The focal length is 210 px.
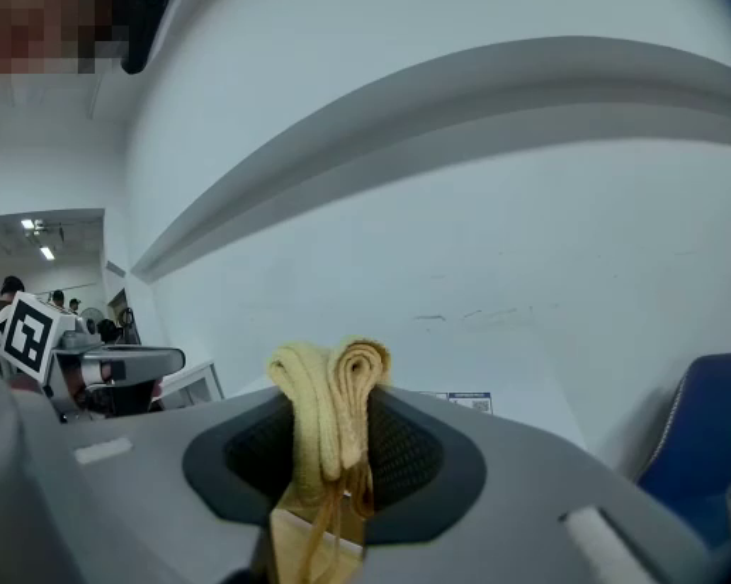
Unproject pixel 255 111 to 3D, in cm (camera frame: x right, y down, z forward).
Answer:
(-28.3, -49.2, 42.1)

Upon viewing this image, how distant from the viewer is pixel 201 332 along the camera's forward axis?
102.7 cm

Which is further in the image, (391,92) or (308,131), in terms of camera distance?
(308,131)

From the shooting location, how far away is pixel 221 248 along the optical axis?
31.66 inches

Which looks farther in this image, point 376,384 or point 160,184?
point 160,184

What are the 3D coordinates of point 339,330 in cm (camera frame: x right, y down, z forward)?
(-7.8, 11.8, 63.4)

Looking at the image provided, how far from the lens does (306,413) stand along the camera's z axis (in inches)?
3.13

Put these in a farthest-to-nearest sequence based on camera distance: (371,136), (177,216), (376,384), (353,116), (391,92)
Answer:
(177,216)
(371,136)
(353,116)
(391,92)
(376,384)

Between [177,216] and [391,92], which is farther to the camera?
[177,216]

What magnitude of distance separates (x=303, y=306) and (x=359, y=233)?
11.82 inches

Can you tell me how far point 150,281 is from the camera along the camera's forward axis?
1.359 meters

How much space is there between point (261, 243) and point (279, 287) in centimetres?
17.8

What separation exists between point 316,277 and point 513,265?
517 millimetres

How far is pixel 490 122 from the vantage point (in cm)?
37.9

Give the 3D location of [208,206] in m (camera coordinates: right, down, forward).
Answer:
(-0.606, -0.337, 0.667)

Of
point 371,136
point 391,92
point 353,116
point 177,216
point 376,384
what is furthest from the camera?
point 177,216

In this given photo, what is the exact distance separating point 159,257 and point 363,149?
1554 mm

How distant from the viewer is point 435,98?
387 mm

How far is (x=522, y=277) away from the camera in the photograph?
1.405 ft

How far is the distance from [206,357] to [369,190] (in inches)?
51.20

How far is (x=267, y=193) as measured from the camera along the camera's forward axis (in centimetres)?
64.9

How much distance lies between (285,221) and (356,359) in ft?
2.159

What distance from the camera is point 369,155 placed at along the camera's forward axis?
501mm
